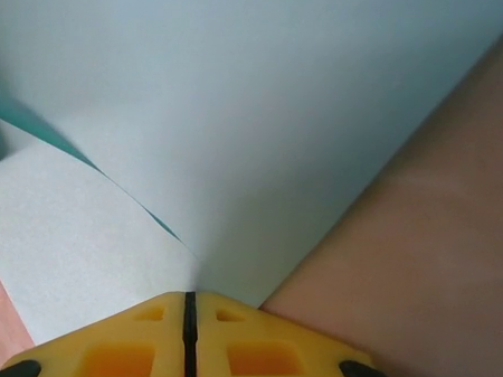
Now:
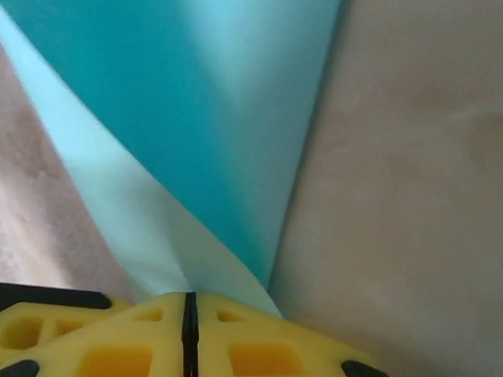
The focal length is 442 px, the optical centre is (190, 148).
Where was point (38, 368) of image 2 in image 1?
on the gripper
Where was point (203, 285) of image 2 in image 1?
moved
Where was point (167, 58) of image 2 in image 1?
out of view
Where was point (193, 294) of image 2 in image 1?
on the gripper
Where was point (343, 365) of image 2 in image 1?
on the gripper
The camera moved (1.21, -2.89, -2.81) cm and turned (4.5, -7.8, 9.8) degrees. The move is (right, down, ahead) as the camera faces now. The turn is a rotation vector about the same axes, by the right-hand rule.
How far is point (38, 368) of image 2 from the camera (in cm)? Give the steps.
Same point in image 1: it moves with the camera, so can't triangulate
Depth ≈ 6.2 cm
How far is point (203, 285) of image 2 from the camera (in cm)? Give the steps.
Same point in image 1: it moved, so can't triangulate
Depth ≈ 8.9 cm
